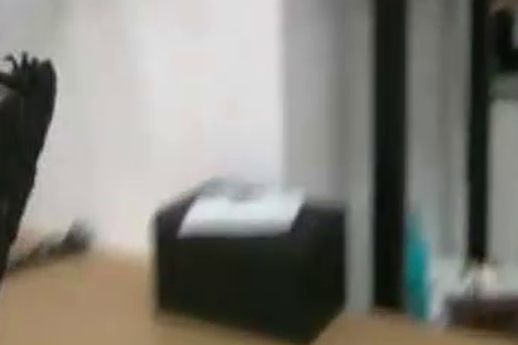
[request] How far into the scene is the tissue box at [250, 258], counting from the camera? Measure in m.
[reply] Looking through the camera, the tissue box at [250, 258] is about 0.781 meters away.
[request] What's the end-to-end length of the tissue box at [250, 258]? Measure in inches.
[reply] The longest measurement of the tissue box at [250, 258] is around 8.8 inches.
